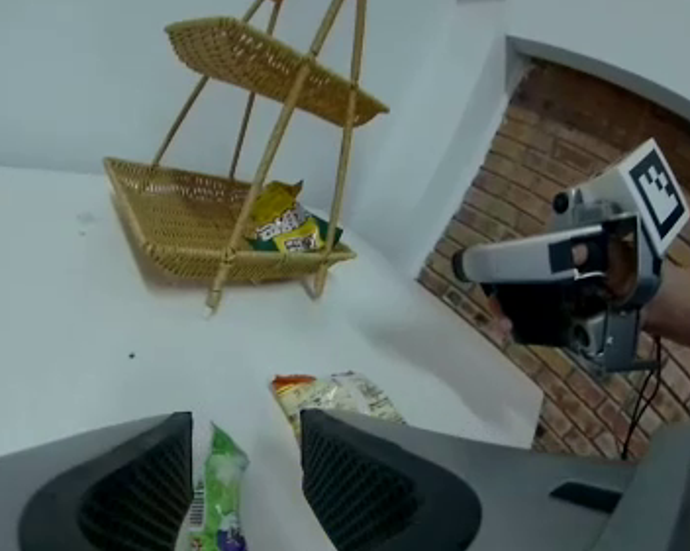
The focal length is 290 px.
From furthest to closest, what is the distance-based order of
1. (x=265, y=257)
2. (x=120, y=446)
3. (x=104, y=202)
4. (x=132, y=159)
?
1. (x=132, y=159)
2. (x=104, y=202)
3. (x=265, y=257)
4. (x=120, y=446)

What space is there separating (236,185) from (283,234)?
0.477 ft

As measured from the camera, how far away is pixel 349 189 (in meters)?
0.835

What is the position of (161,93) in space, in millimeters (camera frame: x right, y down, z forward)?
(-282, -311, 377)

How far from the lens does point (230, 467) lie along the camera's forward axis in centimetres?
11.8

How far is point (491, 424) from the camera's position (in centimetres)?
30.5

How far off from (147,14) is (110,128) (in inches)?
7.69

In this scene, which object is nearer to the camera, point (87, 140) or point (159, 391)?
point (159, 391)

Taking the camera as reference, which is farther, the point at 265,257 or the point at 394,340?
the point at 394,340

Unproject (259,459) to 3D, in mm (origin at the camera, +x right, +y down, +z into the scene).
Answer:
(-43, 106, 148)

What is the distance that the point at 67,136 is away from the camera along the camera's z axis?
0.300 m

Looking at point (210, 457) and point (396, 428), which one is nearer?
point (396, 428)

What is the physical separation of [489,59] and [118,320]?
38.39 inches

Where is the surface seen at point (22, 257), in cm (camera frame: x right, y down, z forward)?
(-26.0, -1.5, 15.0)

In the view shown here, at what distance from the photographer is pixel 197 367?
0.586 ft

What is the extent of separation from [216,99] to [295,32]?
0.684 feet

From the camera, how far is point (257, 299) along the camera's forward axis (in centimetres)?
28.6

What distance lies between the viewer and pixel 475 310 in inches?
36.61

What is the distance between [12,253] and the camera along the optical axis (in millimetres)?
145

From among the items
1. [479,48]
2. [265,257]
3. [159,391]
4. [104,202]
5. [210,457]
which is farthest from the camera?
[479,48]

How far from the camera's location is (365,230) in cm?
91.3

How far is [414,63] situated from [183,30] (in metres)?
0.720

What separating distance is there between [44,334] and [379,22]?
0.827 metres
